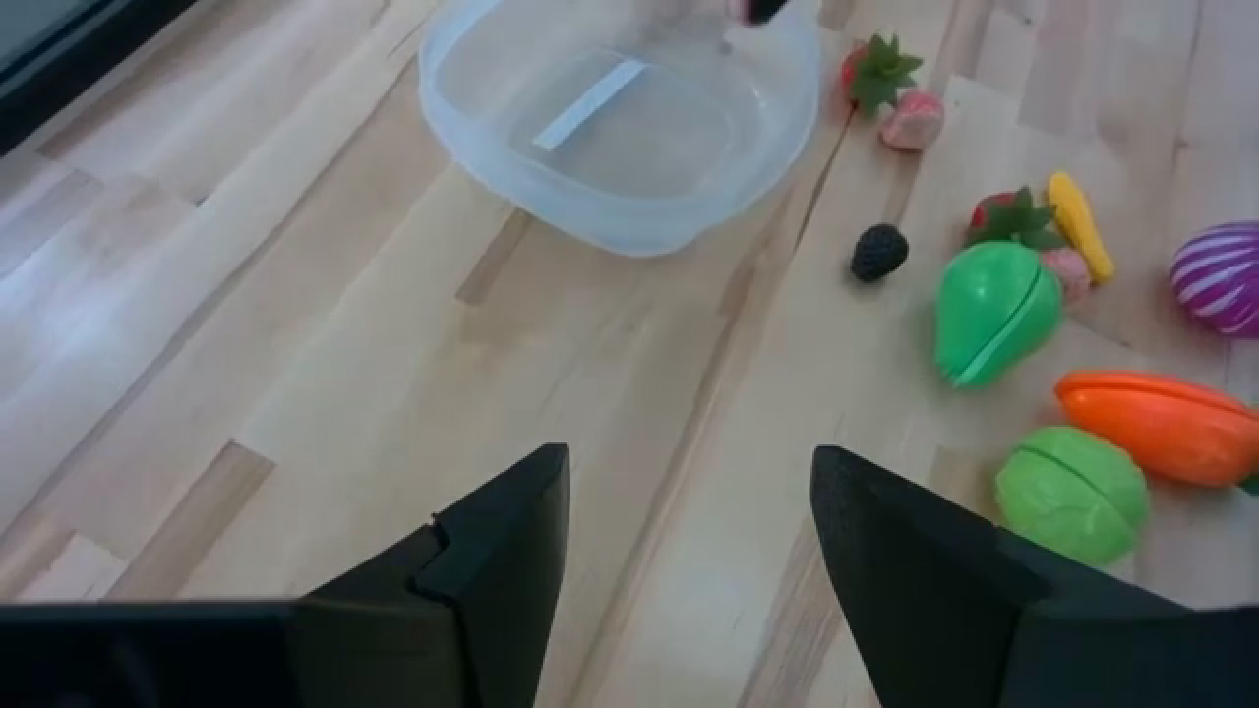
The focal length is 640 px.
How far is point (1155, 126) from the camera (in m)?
0.365
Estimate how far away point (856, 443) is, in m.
0.267
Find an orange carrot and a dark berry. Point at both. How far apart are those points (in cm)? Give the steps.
Orange carrot: pixel (1161, 421), depth ≈ 24.9 cm
Dark berry: pixel (880, 250), depth ≈ 29.0 cm
Difference in the image plane ≈ 12.2 cm
Depth difference = 29.0 - 24.9 = 4.1 cm
Total distance = √(difference in the image plane² + depth difference²) = √(12.2² + 4.1²) = 12.9 cm
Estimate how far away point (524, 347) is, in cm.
27.6
